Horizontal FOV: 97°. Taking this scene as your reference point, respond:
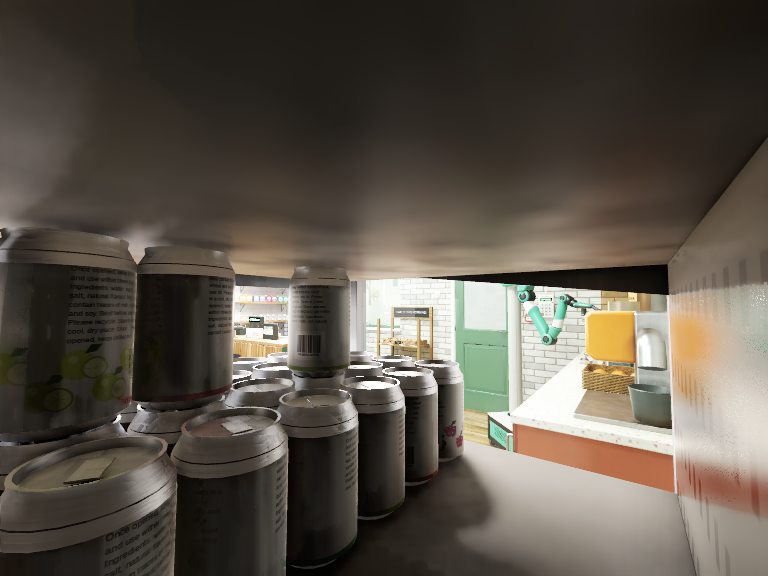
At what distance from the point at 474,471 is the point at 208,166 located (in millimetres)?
396

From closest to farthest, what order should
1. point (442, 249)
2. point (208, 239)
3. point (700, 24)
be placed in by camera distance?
point (700, 24), point (208, 239), point (442, 249)

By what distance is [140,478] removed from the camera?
0.15 metres

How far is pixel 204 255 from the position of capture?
241 mm

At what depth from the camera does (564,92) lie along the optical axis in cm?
7.2

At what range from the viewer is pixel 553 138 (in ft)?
0.30

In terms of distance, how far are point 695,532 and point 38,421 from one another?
0.41 meters

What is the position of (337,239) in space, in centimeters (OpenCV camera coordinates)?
(-3.2, -3.3, 22.9)

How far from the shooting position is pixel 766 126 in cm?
8.4

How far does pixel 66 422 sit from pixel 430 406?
11.06 inches

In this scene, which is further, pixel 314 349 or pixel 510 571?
pixel 314 349

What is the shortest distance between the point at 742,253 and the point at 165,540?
10.26 inches

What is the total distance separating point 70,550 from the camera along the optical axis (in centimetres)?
12.7

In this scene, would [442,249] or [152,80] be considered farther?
[442,249]

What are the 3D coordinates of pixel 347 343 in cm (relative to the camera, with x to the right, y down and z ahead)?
(-3.8, 5.8, 35.4)

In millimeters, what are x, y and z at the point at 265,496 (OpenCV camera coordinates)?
(-67, 118, 190)

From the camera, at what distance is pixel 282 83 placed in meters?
0.07

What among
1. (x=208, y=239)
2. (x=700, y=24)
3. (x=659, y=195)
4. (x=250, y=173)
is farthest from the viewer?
(x=208, y=239)

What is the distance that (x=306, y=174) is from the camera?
11.7 centimetres

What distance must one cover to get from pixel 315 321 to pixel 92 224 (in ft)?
0.61

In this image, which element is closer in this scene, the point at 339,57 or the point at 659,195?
the point at 339,57

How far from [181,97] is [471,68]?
0.06 metres

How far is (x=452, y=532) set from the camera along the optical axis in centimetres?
27.5
